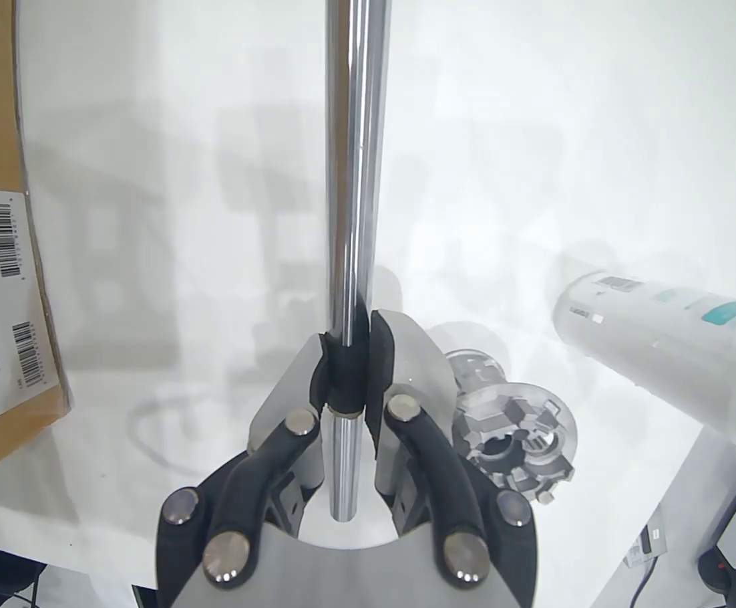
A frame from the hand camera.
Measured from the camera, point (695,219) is 15.1 centimetres away.
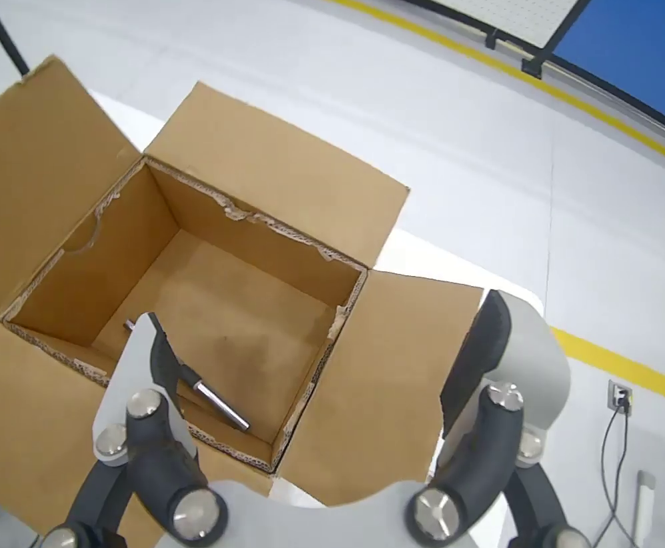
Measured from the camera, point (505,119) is 173.5 centimetres away.
